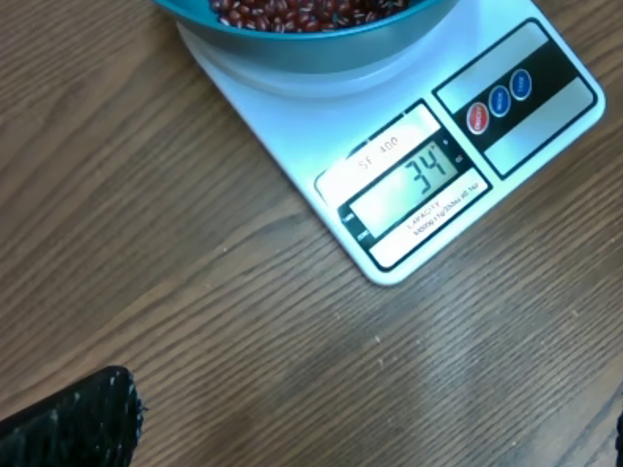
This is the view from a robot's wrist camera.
the flat white rectangular kitchen scale seen at (278, 117) ↔ the spot at (267, 147) distance: 0.6 inches.
measured depth of the flat white rectangular kitchen scale seen at (278, 117): 9.8 inches.
camera range to the spot at (267, 147): 9.8 inches.
lens-to-spot at (360, 396) distance: 9.7 inches.
the spot at (227, 131) observed depth: 10.9 inches.
the spot at (527, 196) camera range: 9.8 inches.
